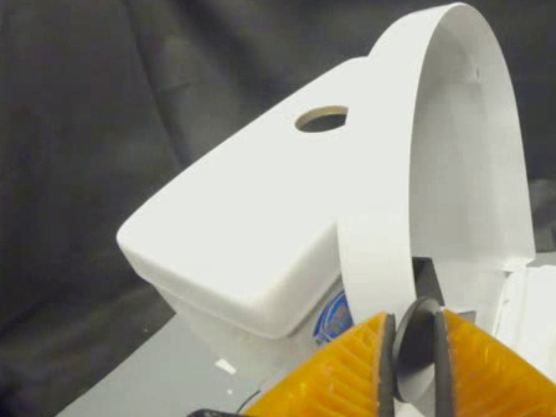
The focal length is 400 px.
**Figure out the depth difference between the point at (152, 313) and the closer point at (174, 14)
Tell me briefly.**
Around 8.2 in, I think.

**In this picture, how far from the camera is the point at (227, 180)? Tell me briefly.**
About 11.3 in from the camera.

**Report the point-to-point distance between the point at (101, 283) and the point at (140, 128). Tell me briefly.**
Best guess: 23.8 in.

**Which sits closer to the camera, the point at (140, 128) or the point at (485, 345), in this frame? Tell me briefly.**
Going with the point at (485, 345).

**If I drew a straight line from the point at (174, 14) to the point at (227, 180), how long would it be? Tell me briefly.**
Looks like 40.0 in.

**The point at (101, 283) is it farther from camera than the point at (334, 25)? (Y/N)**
Y

